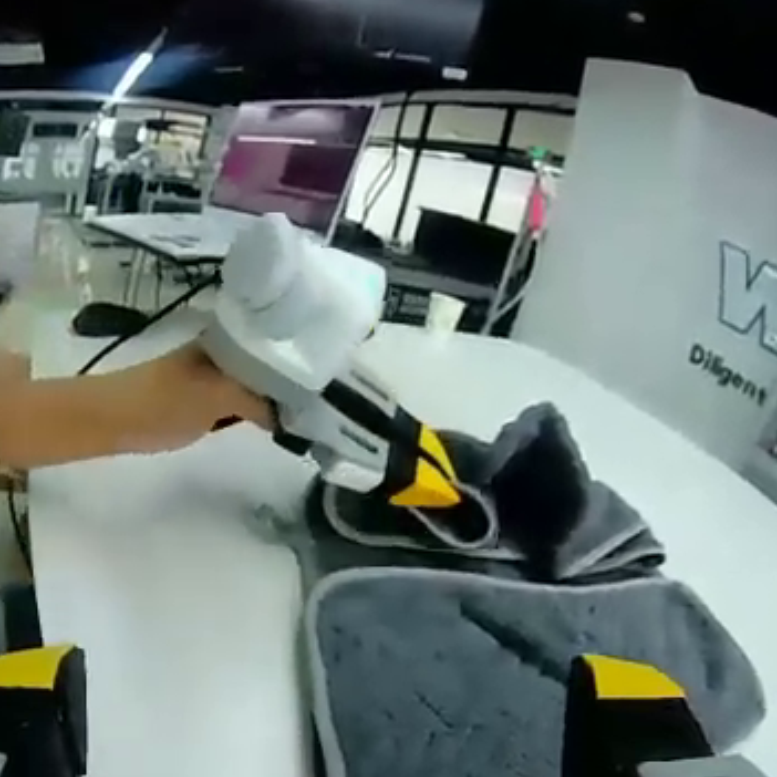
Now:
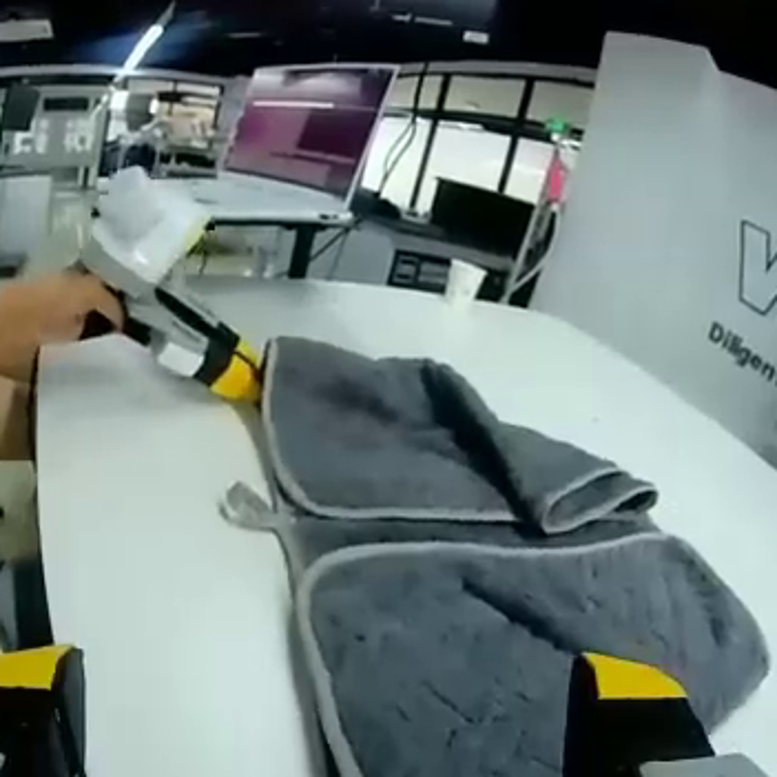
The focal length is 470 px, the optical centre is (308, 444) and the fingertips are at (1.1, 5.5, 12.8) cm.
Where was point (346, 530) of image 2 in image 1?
[359, 552]
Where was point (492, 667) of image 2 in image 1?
[478, 684]
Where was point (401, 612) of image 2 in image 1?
[400, 627]
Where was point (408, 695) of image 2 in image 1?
[395, 699]
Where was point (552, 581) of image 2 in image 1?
[548, 613]
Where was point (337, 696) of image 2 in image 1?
[331, 695]
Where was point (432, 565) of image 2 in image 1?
[435, 590]
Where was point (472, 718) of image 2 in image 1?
[453, 724]
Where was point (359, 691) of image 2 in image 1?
[350, 691]
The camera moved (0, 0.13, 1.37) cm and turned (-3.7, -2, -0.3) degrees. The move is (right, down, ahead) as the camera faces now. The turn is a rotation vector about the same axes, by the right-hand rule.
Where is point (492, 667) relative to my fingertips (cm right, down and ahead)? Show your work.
Same point in image 1: (478, 684)
Lens distortion: too large to triangulate
Depth ≈ 19.1 cm
Right of the camera ≈ 8.6 cm
Down from the camera ≈ 10.5 cm
From the fingertips = (right, down, depth) - fingertips = (8.6, 10.5, 19.1) - (1.1, 5.5, 12.8) = (7.5, 5.0, 6.3) cm
If I closed now, would that point be between the fingertips? no
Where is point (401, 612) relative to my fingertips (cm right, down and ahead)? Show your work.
Same point in image 1: (400, 627)
Lens distortion: too large to triangulate
Depth ≈ 21.3 cm
Right of the camera ≈ 4.5 cm
Down from the camera ≈ 8.1 cm
From the fingertips = (right, down, depth) - fingertips = (4.5, 8.1, 21.3) - (1.1, 5.5, 12.8) = (3.4, 2.6, 8.5) cm
If I closed now, would that point be between the fingertips? no
